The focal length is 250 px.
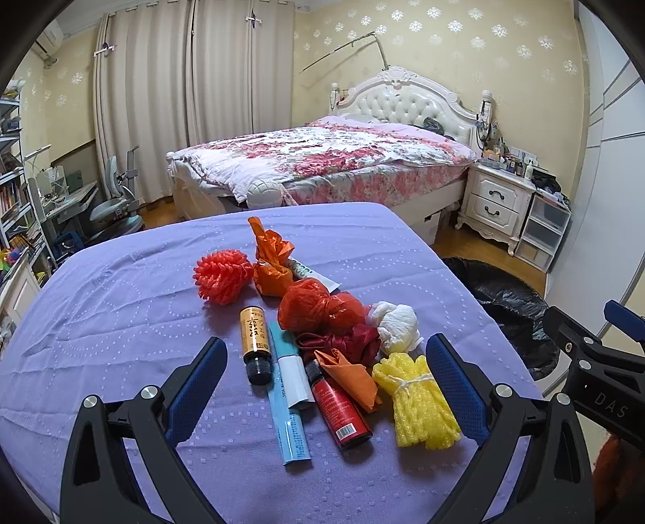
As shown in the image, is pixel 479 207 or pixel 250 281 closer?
pixel 250 281

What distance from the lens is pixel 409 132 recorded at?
1648 mm

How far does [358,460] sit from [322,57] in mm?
3538

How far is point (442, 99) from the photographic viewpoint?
1634mm

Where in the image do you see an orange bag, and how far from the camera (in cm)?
(272, 262), 25.6 cm

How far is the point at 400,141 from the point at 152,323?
1.642 meters

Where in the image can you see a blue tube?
[288, 403]

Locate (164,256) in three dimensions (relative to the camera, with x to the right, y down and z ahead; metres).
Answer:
(-0.251, -0.022, 0.325)

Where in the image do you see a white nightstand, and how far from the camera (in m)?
(496, 202), 1.423 m

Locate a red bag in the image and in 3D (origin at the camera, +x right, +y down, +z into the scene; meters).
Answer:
(317, 308), at (-0.007, 0.032, 0.204)

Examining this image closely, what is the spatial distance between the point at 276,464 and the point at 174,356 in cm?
13.6

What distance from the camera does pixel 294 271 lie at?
0.925 ft

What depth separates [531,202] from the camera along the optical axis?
124.7 cm

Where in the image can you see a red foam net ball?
(222, 276)

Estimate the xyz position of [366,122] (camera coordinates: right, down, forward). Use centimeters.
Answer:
(39.9, -145.8, 209.5)

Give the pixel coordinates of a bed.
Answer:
(323, 161)

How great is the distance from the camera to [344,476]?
119 millimetres

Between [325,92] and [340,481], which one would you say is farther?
[325,92]

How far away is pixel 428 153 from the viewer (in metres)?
1.157

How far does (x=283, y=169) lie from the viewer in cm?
68.1

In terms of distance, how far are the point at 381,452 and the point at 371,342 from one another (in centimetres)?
8.2

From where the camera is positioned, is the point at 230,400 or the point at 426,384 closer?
the point at 426,384

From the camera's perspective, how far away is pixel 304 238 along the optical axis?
14.20 inches
